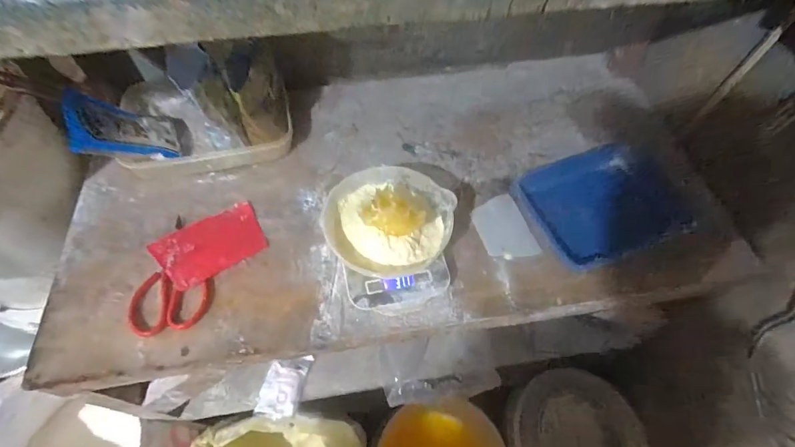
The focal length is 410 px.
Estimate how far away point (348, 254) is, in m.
0.52
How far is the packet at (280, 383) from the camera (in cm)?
80.9
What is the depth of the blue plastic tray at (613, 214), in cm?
63.7
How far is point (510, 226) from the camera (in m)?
0.62
